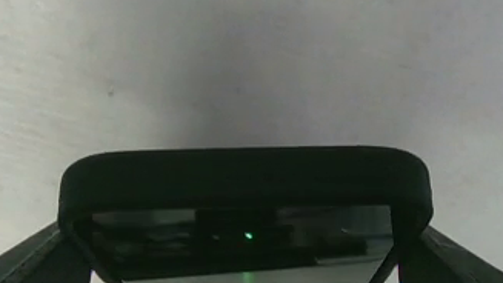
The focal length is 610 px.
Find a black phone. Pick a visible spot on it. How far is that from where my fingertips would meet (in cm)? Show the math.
Where the fingertips would meet: pixel (246, 232), depth ≈ 14.9 cm
Black phone: pixel (219, 242), depth ≈ 13.1 cm
Forward = object depth − fingertip depth = 13.1 − 14.9 = -1.8 cm
Right of the fingertips ≈ -0.6 cm
Down from the fingertips ≈ 0.0 cm
Distance = √(forward² + right² + down²) = √((-1.8)² + (-0.6)² + 0.0²) = 1.9 cm
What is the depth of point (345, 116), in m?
0.197
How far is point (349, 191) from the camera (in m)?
0.115
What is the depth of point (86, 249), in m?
0.132
